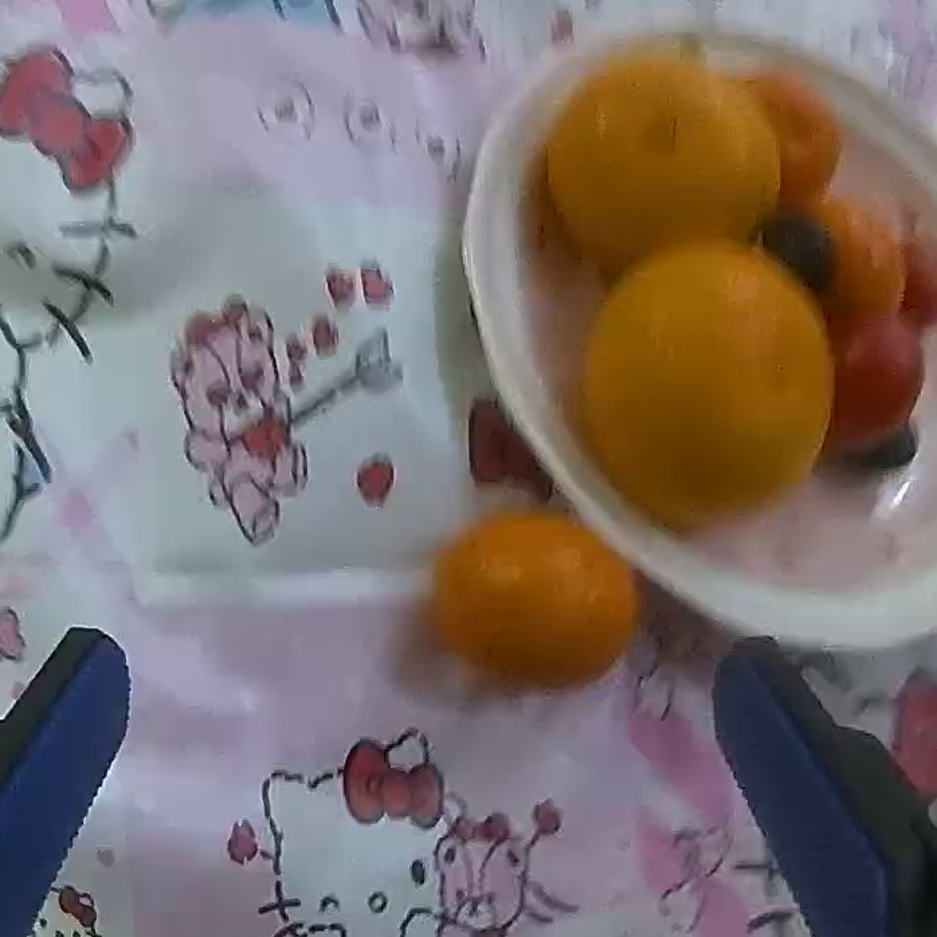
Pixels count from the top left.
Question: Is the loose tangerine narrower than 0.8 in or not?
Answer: no

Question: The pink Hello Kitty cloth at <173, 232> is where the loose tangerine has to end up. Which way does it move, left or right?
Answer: left

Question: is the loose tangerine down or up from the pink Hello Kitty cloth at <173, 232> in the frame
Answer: down

